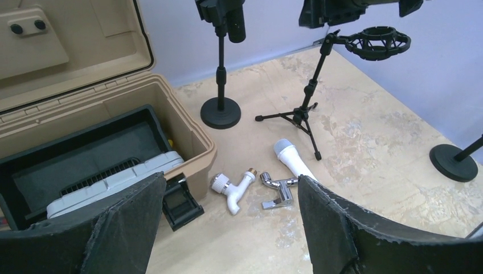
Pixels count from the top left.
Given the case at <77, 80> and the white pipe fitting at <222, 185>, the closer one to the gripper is the white pipe fitting.
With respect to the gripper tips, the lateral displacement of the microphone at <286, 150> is 10.3 centimetres right.
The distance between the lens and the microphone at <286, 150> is 56.2 centimetres.
